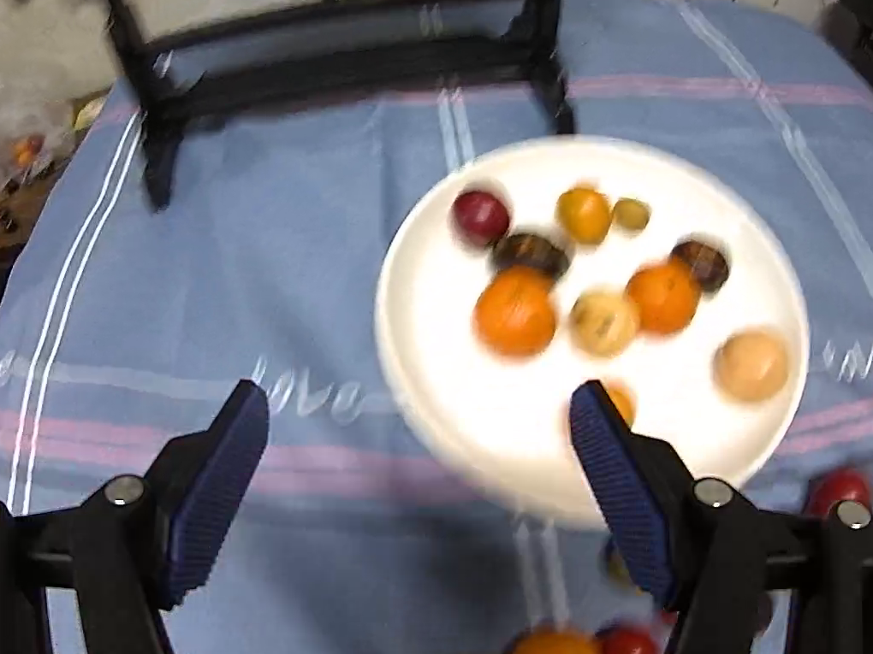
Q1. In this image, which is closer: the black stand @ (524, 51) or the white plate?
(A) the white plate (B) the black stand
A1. A

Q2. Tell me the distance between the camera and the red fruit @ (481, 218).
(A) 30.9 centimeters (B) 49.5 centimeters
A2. A

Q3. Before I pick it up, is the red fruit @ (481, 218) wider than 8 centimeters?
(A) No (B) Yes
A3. A

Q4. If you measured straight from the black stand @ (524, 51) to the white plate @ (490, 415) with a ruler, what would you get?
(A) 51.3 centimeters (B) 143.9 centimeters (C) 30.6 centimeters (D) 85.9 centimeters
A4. C

